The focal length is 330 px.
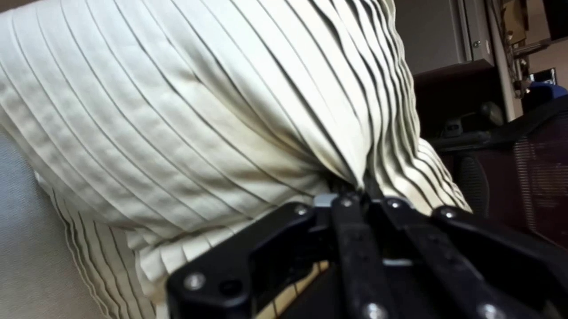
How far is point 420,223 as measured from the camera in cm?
11.0

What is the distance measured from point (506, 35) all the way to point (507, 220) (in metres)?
0.867

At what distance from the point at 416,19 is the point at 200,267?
1176 millimetres

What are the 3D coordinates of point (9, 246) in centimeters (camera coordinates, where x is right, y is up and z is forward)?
(-25.6, -8.0, 30.2)

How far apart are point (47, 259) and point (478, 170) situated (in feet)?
4.234

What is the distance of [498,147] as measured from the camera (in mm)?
1185

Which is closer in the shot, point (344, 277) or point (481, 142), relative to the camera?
point (344, 277)

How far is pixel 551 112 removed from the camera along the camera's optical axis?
1.027m

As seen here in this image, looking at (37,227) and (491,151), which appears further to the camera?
(491,151)

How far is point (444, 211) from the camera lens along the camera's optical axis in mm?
121

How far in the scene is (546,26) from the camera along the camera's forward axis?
1591mm

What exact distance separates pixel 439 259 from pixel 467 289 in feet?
0.047

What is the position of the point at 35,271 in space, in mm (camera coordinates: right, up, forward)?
(-242, -107, 314)

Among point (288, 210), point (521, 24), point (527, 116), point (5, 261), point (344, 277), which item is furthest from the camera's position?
point (521, 24)

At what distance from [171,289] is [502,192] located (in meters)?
1.497

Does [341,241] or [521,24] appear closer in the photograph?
[341,241]

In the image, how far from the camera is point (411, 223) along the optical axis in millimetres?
109

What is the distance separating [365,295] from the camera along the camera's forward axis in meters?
0.072

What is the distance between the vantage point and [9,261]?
301 mm

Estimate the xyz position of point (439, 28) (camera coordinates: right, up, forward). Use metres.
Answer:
(0.485, 0.421, 1.031)

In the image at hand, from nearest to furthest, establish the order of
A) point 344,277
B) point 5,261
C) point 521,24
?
1. point 344,277
2. point 5,261
3. point 521,24

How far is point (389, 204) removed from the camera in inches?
5.00

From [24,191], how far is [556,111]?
4.309 feet
